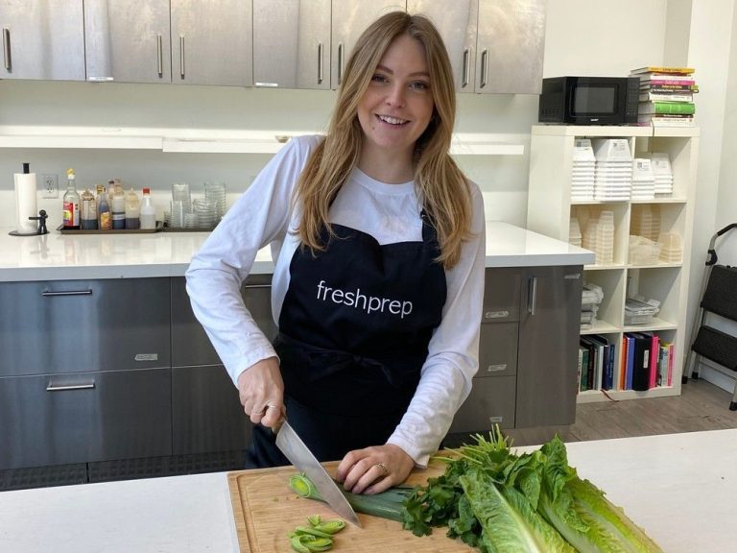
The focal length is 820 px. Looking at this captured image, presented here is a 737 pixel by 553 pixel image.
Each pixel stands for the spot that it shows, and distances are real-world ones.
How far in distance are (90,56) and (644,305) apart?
2.95 metres

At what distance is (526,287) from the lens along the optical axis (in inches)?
133

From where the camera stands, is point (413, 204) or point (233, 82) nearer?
point (413, 204)

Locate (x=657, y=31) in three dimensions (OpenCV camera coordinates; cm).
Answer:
(154, -130, 439)

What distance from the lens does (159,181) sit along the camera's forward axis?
149 inches

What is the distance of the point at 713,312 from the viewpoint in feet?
14.3

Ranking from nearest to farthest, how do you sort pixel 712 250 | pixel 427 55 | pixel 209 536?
1. pixel 209 536
2. pixel 427 55
3. pixel 712 250

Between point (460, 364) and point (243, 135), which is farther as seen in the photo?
point (243, 135)

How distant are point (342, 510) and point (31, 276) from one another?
1.98m

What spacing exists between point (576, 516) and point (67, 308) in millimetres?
2279

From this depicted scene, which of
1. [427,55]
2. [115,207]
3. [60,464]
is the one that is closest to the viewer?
[427,55]

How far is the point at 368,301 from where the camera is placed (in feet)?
5.39

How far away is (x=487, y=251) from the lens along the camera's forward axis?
132 inches

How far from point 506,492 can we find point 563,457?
0.10 meters

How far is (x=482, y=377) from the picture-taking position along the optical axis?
135 inches

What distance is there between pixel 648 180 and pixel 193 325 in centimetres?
240

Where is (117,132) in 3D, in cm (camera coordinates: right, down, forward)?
(-112, -64, 368)

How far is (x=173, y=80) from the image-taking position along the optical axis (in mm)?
3361

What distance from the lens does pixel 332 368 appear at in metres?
1.67

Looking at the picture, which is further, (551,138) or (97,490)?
(551,138)

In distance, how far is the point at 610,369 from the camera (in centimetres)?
428

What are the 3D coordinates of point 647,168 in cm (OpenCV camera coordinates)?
(139, -54, 411)

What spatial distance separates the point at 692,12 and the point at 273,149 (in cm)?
232
